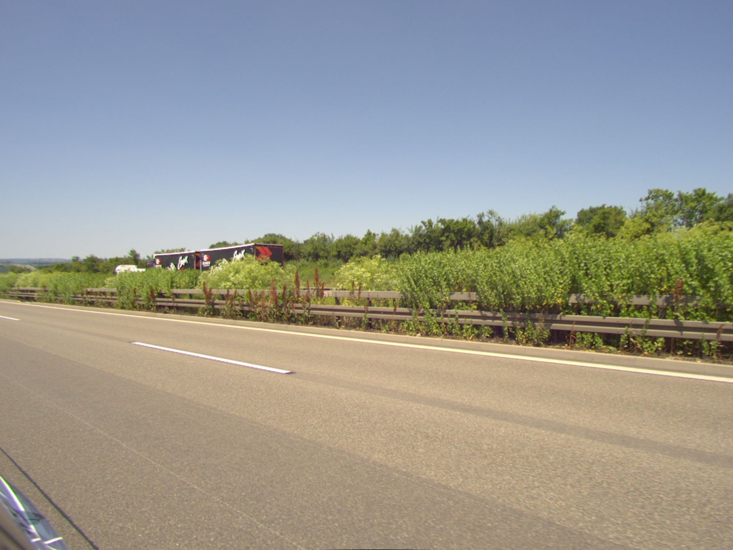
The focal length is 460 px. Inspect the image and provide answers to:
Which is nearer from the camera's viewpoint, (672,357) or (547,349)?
(672,357)

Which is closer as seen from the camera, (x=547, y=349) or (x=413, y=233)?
(x=547, y=349)

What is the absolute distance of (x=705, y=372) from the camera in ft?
23.3

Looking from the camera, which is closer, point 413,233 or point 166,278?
point 166,278

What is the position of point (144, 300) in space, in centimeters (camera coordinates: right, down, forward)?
(-1062, 118, 2222)

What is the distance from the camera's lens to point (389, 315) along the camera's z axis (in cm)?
1224

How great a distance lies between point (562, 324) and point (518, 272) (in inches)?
54.9

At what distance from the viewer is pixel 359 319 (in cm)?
1313

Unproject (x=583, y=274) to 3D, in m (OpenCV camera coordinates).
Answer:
(4.27, 0.00, 8.89)

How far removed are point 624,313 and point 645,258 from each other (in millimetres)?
1079

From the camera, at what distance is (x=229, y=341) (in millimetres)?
12048

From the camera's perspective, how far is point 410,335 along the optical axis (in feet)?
37.2

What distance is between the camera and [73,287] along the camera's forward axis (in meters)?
29.5

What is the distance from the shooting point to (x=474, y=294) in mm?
10653

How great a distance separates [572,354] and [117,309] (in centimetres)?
2357

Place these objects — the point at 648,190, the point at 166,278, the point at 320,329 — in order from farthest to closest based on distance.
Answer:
the point at 648,190 > the point at 166,278 > the point at 320,329

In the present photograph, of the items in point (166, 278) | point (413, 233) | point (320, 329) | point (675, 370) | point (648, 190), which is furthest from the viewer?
point (413, 233)

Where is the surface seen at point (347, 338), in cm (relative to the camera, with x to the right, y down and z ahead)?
(-53, 166, 1246)

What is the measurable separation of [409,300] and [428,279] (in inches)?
34.7

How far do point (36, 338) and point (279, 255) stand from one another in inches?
762

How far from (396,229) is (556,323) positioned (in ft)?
122

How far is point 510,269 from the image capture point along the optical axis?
9.82 meters

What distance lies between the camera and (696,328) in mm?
7707
